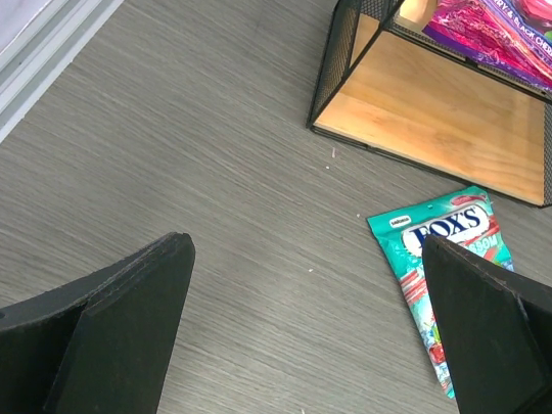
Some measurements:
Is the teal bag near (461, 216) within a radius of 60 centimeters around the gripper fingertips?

Yes.

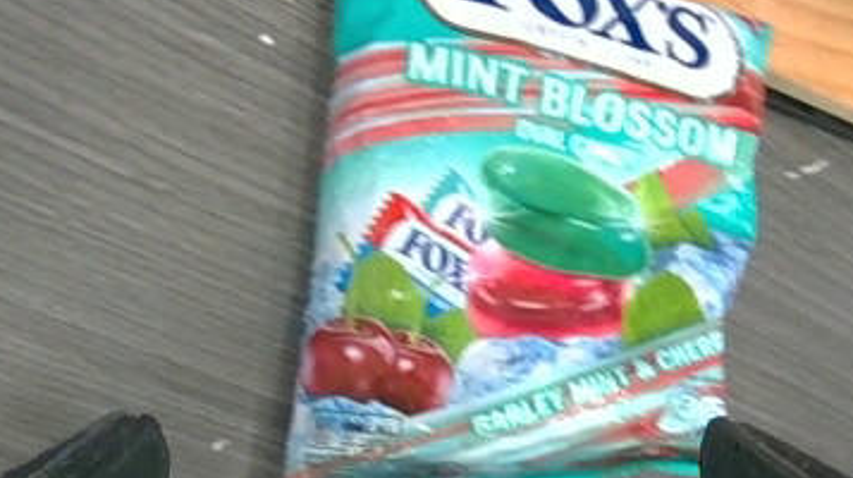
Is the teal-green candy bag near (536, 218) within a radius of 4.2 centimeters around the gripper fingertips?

No.

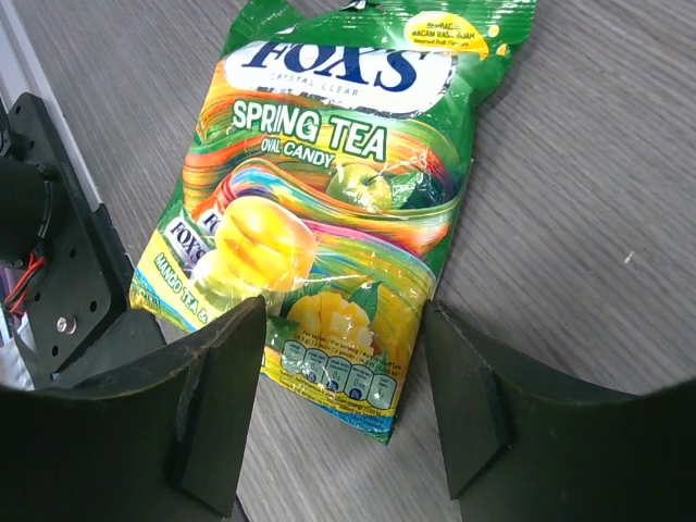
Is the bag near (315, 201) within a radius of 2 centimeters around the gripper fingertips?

No.

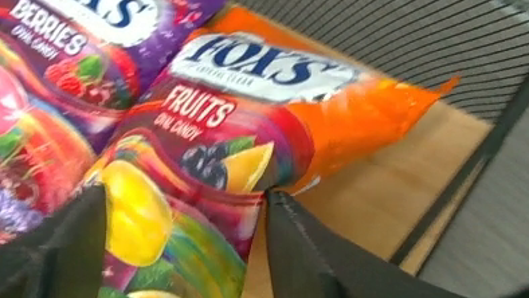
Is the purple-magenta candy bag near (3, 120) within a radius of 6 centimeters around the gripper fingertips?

No.

